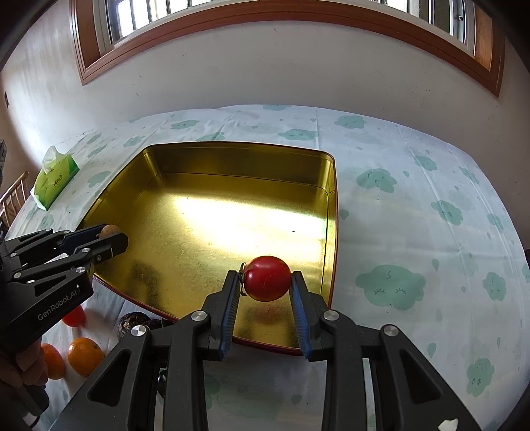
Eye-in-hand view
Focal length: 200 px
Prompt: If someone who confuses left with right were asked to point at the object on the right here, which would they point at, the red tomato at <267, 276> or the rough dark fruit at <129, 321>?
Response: the rough dark fruit

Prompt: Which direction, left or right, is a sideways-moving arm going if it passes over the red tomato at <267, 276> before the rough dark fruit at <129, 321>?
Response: left

